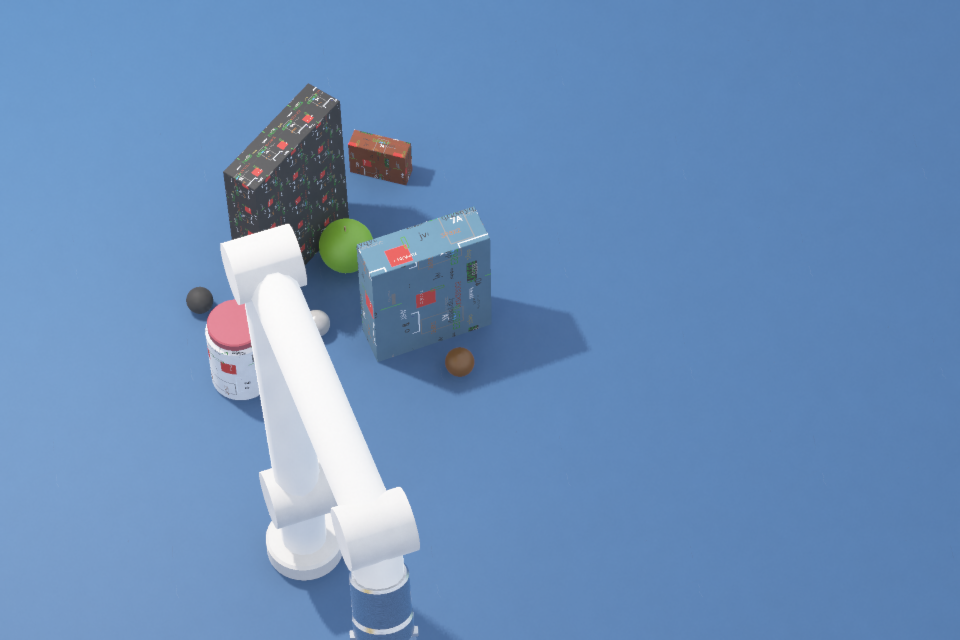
Query: What distance is the box at (292,173) from the camera at? Use a full sentence.
Result: The distance between the lens and the box at (292,173) is 4.63 m.
Query: Estimate the camera's range to the surface at (2,340). Use a full sentence.
Result: The distance from the camera to the surface at (2,340) is 4.75 m.
Query: Range to the jar at (231,352)? Use a full sentence.
Result: The depth at the jar at (231,352) is 4.59 m.
Query: From this vantage point, how far off is the ball at (199,300)? Use a full sentence.
Result: In camera coordinates, the ball at (199,300) has a depth of 4.75 m.
Query: Need depth of the surface at (412,519) from the camera. Use a full sentence.
Result: The surface at (412,519) has a depth from the camera of 3.95 m.
Query: How far from the ball at (199,300) is the box at (292,173)? Use a full sentence.
Result: A straight line from the box at (292,173) to the ball at (199,300) would be 0.26 m long.
Query: How far does the surface at (365,499) lie from the point of view of this shot? Use a full sentence.
Result: From the lens, the surface at (365,499) is about 3.96 m away.
Query: is the camera less than 2 m away from the surface at (299,239)
Result: No
